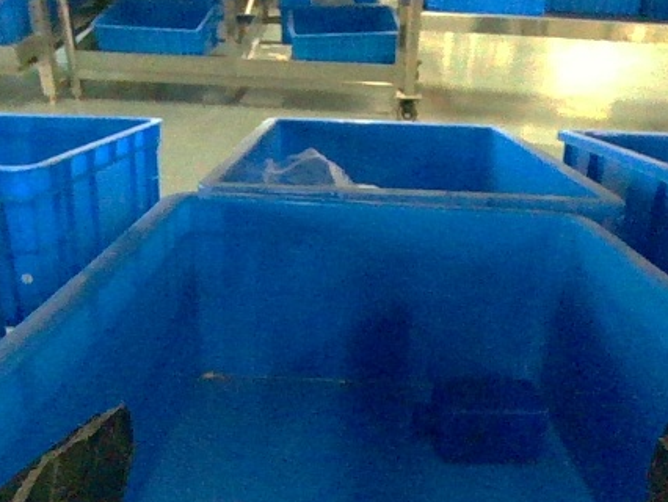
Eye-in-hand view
Guess how far the blue bin at (13,366) is from the lens. Measure in cm. If it isn't there, say N/A.
=> 23.2
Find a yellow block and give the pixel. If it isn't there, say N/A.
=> N/A
